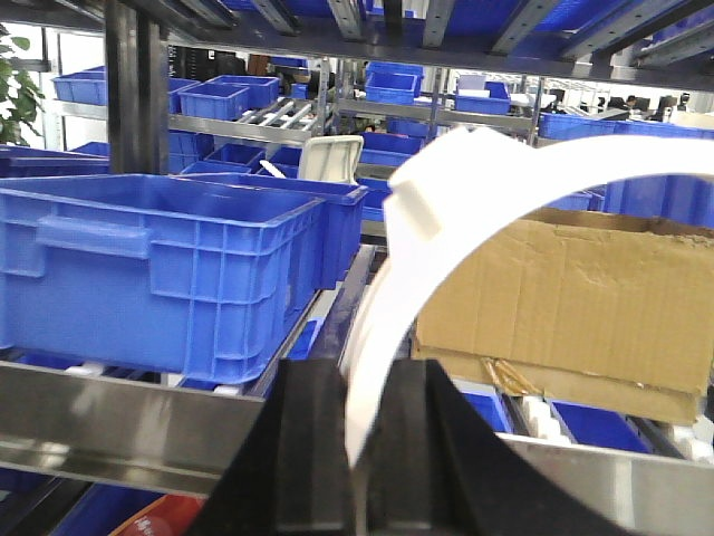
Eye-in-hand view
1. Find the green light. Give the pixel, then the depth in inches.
no green light in this image
2. If I'm looking through this camera, how far away is the spot at column 119, row 160 (inches)? Number only.
45.8
3. Say the depth of the blue crate seen at column 169, row 268. Answer in inches. Number only.
20.4
